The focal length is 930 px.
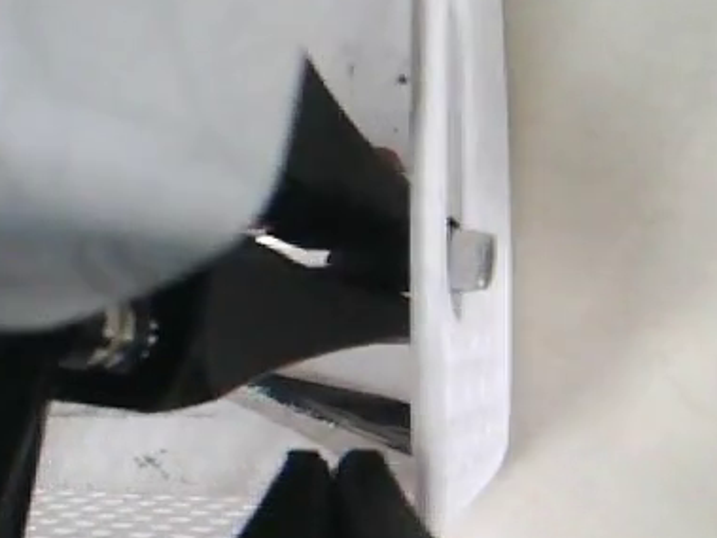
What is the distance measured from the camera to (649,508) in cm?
20.9

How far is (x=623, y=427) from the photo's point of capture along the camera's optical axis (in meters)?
0.211

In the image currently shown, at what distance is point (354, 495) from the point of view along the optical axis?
0.102 meters

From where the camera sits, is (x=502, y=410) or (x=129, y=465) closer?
(x=502, y=410)

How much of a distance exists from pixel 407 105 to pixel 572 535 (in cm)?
10.8

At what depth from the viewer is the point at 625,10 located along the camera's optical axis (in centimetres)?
21.6

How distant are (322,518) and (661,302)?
0.441 feet

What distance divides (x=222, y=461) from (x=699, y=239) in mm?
129

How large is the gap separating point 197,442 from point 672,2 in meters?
0.157

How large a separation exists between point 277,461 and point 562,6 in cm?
13.0

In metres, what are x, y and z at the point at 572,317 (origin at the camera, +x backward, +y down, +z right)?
(-0.216, 0.011, 0.049)

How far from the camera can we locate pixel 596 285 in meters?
0.215

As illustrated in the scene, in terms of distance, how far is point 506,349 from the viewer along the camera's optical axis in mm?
220

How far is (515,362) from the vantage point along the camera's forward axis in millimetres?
220

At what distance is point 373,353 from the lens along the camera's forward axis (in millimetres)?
229

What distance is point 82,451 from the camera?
259 mm

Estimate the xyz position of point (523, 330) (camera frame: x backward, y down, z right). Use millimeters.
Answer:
(-220, 14, 38)

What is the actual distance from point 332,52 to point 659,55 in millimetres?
78

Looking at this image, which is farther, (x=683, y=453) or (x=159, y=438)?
(x=159, y=438)

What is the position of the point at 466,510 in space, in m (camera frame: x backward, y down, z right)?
(-0.222, 0.057, 0.025)
